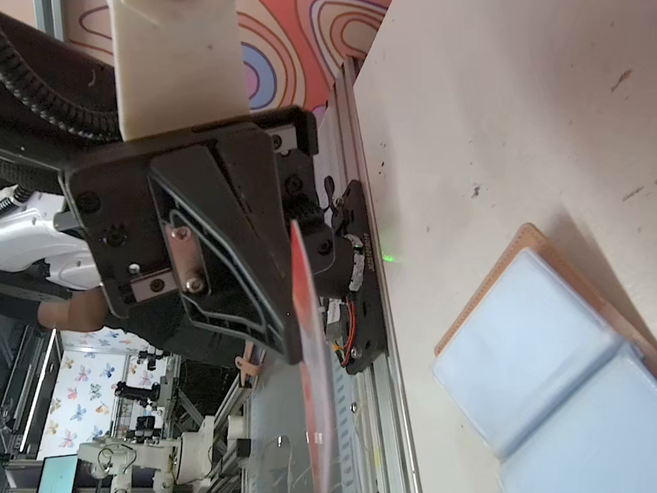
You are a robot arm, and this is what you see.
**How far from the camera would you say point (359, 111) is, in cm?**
Point (359, 111) sits about 55.1cm away.

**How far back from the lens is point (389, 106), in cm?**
Approximately 47.3cm.

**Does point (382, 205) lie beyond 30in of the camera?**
no

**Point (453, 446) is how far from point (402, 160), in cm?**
Somewhere around 24.4cm.

